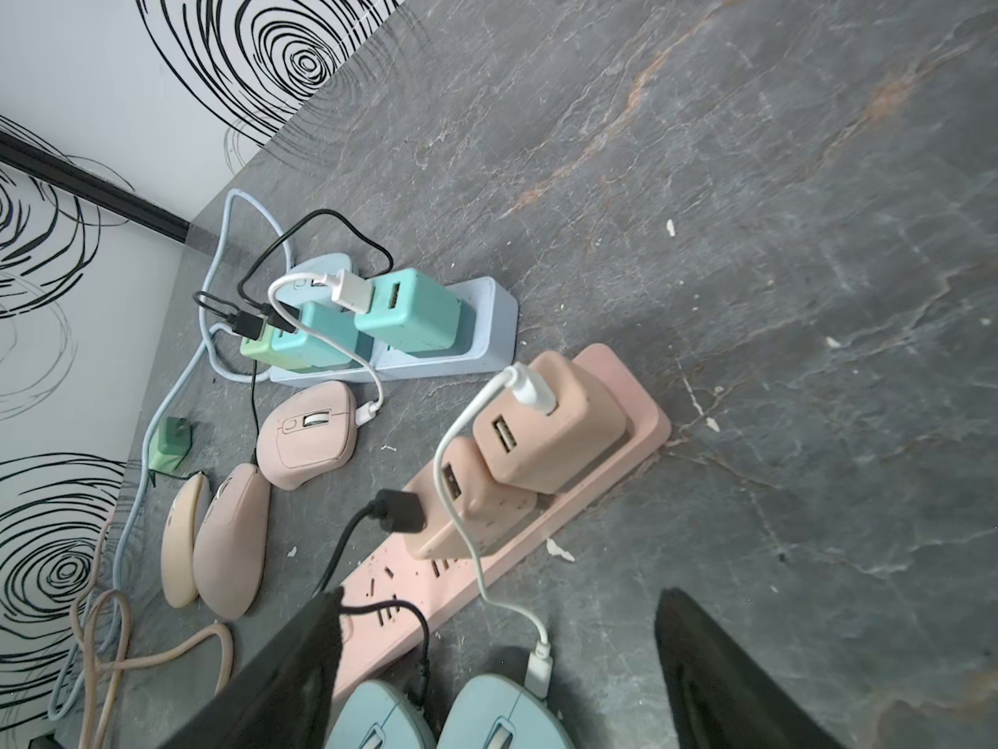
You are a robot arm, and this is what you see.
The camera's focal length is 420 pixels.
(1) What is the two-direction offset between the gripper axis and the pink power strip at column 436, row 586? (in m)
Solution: Shift 0.03 m to the left and 0.08 m down.
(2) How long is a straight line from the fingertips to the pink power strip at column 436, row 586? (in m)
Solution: It measures 0.11 m.
